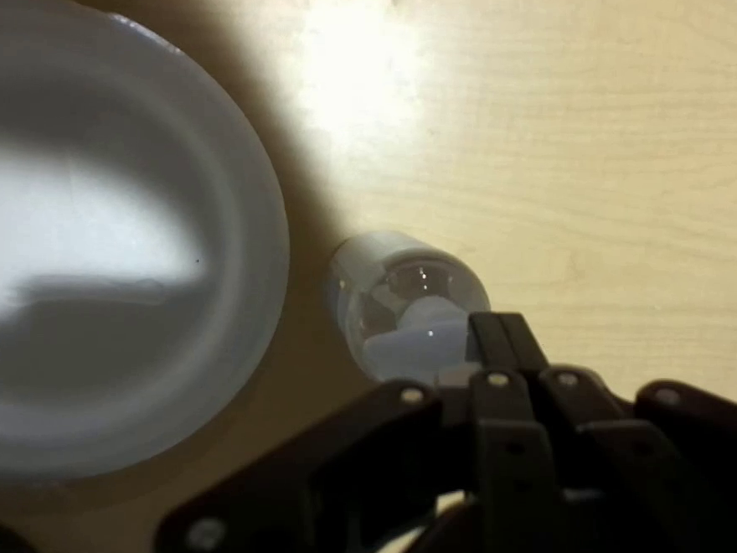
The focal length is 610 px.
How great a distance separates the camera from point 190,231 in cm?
30.2

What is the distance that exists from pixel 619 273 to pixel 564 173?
0.229 feet

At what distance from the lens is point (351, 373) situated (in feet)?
1.097

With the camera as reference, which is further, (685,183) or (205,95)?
(685,183)

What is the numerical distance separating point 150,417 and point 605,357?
259 mm

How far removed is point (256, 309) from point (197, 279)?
0.033m

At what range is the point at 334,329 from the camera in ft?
1.084

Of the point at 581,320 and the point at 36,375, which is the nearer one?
the point at 36,375

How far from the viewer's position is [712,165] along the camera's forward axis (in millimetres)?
357

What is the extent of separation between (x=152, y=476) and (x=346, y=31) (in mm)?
248

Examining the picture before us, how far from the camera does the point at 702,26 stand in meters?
0.340

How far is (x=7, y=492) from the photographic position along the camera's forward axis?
310mm

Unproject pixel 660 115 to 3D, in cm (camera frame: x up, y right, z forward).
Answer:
(9.1, 16.5, 34.4)

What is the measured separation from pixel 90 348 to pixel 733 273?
14.49 inches

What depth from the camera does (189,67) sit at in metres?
0.284

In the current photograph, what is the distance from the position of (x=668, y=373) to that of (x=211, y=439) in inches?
10.85

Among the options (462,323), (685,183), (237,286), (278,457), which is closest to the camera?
(278,457)

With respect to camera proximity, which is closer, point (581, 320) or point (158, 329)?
point (158, 329)

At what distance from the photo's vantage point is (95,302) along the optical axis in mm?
300

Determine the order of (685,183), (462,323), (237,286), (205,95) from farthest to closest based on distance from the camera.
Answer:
(685,183)
(237,286)
(205,95)
(462,323)

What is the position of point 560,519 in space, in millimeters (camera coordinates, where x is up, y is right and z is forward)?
(-32, 25, 80)

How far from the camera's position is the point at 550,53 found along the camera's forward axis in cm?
32.6

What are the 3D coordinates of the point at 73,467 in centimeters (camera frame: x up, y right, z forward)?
(-9.3, -14.4, 30.3)
